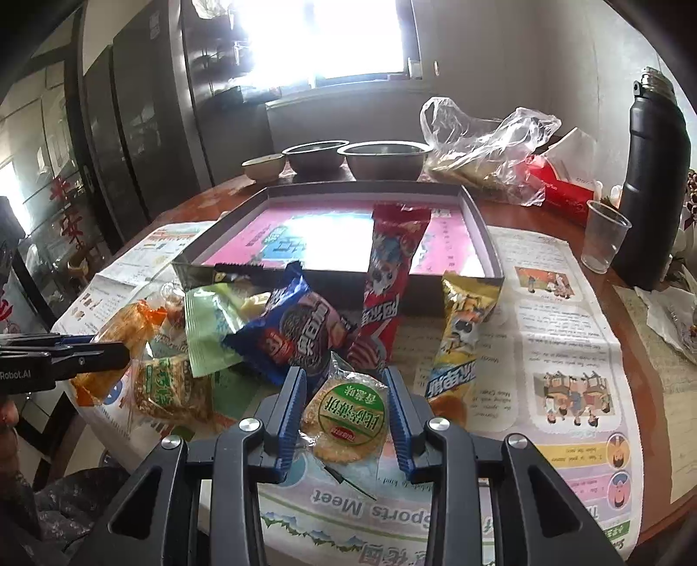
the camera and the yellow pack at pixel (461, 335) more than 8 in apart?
No.
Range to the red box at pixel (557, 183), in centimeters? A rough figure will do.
Approx. 31 cm.
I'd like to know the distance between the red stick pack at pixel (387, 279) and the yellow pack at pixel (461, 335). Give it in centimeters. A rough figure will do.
Approx. 5 cm.
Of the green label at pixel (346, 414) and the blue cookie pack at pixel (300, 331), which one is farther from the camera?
The blue cookie pack.
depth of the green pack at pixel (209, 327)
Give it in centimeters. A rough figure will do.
Approx. 16 cm.
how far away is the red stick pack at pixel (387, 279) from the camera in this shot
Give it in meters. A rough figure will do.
Approx. 0.15 m.
